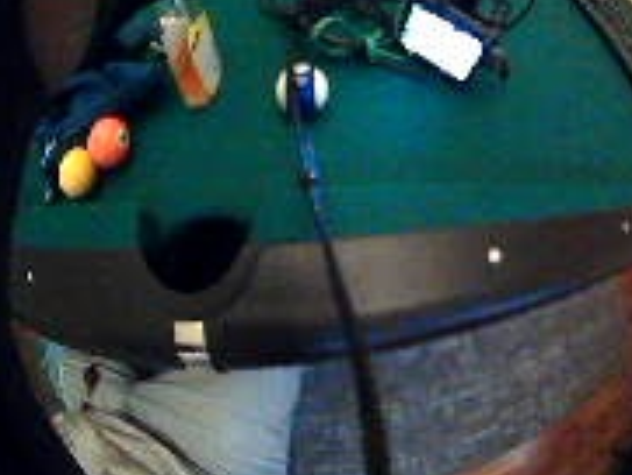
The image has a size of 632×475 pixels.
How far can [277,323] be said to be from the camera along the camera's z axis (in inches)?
8.15

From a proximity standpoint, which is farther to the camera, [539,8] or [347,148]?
[539,8]

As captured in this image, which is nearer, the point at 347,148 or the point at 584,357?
the point at 347,148

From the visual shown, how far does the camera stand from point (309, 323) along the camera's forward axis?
206mm

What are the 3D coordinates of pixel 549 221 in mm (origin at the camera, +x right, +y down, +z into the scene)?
(257, -7, 221)

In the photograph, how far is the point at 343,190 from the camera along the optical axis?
0.24 meters

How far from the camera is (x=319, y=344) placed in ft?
0.67

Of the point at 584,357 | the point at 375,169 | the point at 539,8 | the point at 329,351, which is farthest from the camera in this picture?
the point at 584,357

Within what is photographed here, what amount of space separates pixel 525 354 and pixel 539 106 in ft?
3.40

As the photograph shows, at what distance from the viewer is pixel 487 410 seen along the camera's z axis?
0.82 metres

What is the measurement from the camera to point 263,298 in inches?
8.29

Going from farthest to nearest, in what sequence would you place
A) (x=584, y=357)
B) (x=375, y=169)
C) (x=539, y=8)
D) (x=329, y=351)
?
(x=584, y=357) > (x=539, y=8) > (x=375, y=169) > (x=329, y=351)

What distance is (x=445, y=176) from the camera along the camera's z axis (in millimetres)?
284

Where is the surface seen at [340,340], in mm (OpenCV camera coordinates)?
(16, 81, 205)

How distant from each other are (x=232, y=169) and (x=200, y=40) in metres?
0.15

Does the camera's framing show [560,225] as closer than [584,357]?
Yes

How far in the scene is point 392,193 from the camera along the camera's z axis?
0.784ft

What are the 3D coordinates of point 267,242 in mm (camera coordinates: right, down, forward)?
(-40, 5, 223)

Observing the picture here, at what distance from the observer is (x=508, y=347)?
861 millimetres

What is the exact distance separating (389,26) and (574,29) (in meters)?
0.69

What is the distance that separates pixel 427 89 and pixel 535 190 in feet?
0.67

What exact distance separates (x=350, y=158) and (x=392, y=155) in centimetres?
5.1

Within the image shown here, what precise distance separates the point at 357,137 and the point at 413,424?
1.05 metres
